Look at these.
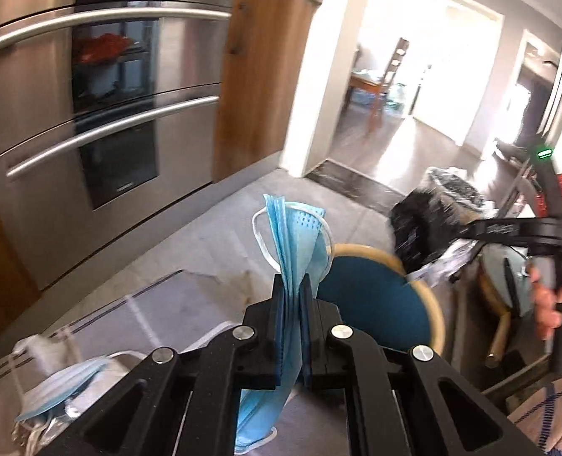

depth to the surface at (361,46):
105.6 inches
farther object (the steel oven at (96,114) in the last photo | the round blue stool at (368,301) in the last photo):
The round blue stool
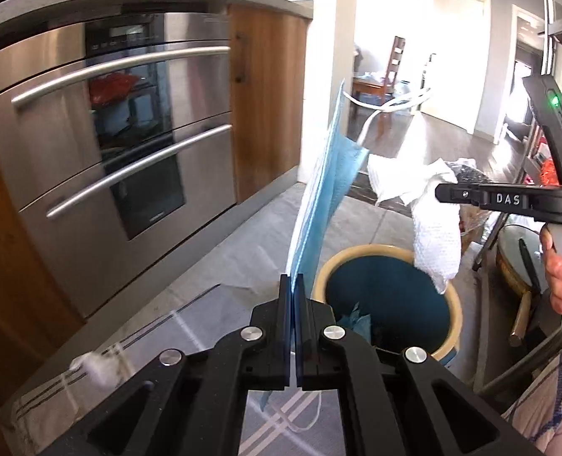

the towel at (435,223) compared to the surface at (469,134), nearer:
The towel at (435,223)
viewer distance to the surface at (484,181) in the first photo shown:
72.9 inches
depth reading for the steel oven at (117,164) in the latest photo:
17.3 inches
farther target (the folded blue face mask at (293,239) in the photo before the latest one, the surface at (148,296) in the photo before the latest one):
The surface at (148,296) in the photo before the latest one
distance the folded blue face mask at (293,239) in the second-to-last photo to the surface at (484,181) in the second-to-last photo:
102.5 inches
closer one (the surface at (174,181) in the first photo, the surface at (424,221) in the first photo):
The surface at (424,221) in the first photo
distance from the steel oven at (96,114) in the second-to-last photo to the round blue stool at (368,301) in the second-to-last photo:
25.0 inches
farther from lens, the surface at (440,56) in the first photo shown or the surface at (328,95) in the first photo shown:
The surface at (440,56) in the first photo shown
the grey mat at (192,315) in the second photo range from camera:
15.0 inches
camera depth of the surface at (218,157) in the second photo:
27.5 inches
